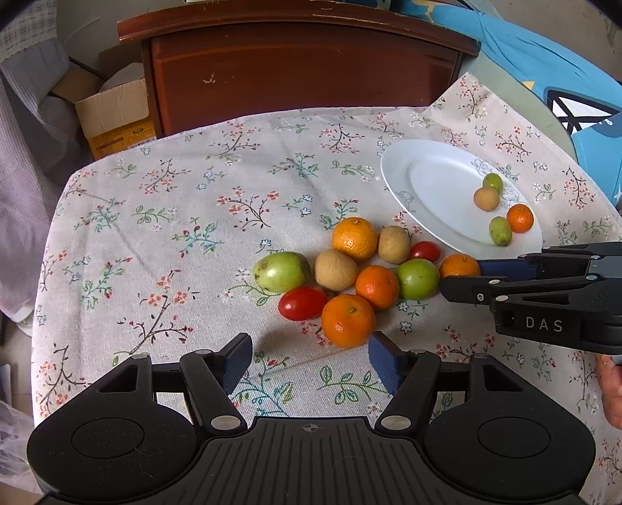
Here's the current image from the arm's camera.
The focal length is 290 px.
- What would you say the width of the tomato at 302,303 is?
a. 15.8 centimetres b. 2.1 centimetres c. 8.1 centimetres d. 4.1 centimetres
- b
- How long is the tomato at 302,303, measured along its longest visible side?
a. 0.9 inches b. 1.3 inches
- b
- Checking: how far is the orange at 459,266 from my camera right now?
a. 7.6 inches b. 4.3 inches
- a
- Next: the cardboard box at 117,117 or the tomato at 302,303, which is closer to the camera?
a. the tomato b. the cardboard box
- a
